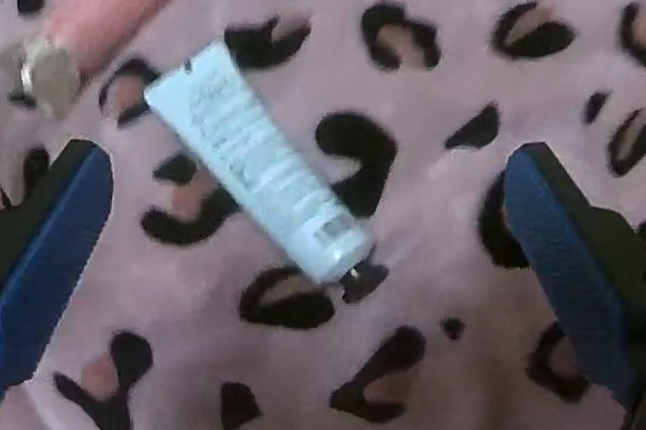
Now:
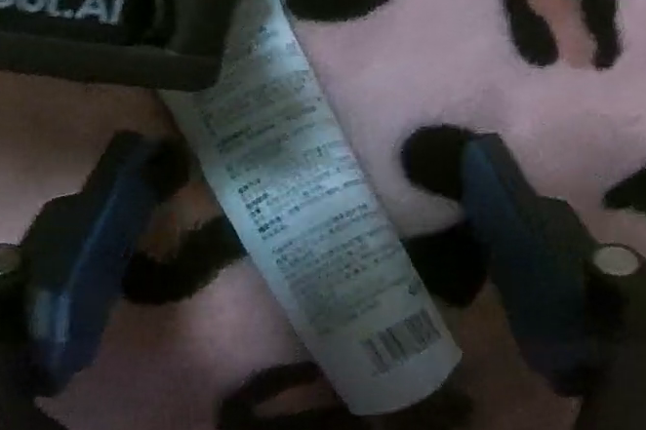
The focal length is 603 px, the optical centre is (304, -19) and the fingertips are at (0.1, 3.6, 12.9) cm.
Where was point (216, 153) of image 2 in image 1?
[211, 151]
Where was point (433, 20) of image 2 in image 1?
[324, 58]
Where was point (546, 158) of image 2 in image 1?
[403, 125]
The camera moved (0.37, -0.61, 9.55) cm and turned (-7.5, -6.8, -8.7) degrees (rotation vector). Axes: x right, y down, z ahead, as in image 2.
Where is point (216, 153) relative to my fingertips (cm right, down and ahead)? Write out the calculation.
Same point in image 1: (211, 151)
Lens distortion: small
Corrected for the turn = (211, 151) rotated by (7.5, 6.8, 8.7) degrees = (267, 57)
Parallax in y = 57 - 153 = -96 px
Pixels from centre = 57 - (-19) = 76 px
Depth = (focal length * move down - pixels from centre * move ahead) / parallax = (603 * (-0.61) - 76 * 9.55) / (-96) = (-367.83 - 725.8) / (-96) = -1093.63 / (-96) = 11.4 cm
Right of the camera ~ -1.7 cm
Down from the camera ~ 3.4 cm
From the fingertips = (right, down, depth) - fingertips = (-1.7, 3.4, 11.4) - (0.1, 3.6, 12.9) = (-1.8, -0.2, -1.5) cm
Between the fingers? yes
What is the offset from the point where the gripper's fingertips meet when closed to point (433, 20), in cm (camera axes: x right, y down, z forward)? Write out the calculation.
Same point in image 1: (324, 58)
Lens distortion: too large to triangulate
Depth by eye ~ 13.3 cm
Right of the camera = (x - centre x) * depth / focal length = (433 - 304) * 13.3 / 603 = 2.8 cm
Down from the camera = (y - centre y) * depth / focal length = (20 - (-19)) * 13.3 / 603 = 0.9 cm
From the fingertips = (right, down, depth) - fingertips = (2.8, 0.9, 13.3) - (0.1, 3.6, 12.9) = (2.7, -2.7, 0.4) cm
Between the fingers? no
